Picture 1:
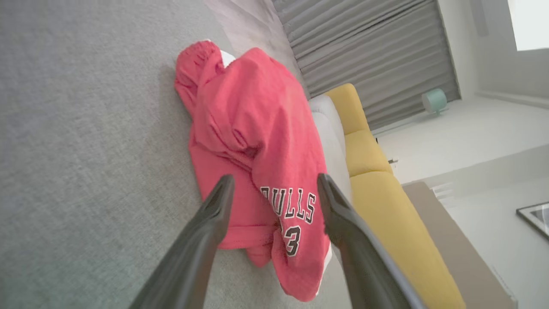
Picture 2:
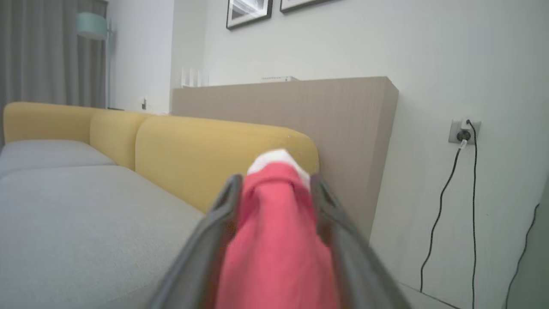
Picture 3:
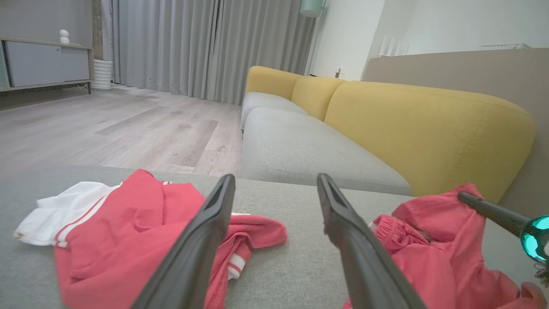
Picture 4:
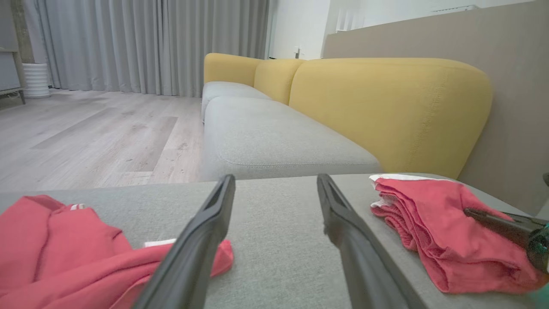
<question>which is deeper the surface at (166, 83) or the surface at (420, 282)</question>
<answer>The surface at (166, 83)</answer>
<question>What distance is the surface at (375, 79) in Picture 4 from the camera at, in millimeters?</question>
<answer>~801 mm</answer>
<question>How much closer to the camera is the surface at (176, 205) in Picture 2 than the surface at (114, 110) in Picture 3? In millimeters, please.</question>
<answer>1119 mm</answer>
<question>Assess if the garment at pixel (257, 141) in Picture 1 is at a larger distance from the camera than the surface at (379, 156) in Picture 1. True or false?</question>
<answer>False</answer>
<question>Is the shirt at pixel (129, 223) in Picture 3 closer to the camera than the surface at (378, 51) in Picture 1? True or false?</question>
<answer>True</answer>
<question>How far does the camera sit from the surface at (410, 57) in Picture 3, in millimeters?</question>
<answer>~1291 mm</answer>
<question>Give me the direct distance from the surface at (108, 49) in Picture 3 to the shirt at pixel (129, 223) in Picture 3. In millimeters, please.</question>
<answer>~3895 mm</answer>
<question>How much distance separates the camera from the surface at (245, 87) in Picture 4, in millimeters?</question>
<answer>~2156 mm</answer>
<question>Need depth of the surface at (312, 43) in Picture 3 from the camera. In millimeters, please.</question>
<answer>~3234 mm</answer>
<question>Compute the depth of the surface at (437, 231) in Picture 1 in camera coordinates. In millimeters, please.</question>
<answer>~1268 mm</answer>
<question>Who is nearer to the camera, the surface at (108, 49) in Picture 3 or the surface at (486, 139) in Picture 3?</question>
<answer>The surface at (486, 139) in Picture 3</answer>
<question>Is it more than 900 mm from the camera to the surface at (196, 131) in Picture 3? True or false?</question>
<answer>True</answer>
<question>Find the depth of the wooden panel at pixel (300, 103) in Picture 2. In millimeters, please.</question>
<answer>~912 mm</answer>
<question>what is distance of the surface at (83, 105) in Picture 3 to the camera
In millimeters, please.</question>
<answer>~1832 mm</answer>
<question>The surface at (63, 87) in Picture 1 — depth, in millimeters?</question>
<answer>~122 mm</answer>
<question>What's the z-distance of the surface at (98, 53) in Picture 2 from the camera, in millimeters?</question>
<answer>~2598 mm</answer>
